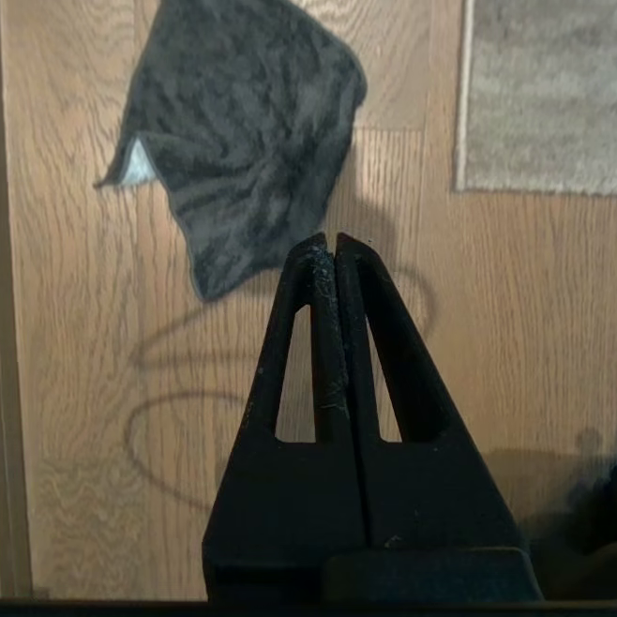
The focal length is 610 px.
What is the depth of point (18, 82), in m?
0.534
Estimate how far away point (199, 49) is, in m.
0.527
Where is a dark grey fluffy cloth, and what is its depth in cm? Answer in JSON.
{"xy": [247, 90], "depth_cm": 53.1}
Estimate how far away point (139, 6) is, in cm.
52.2
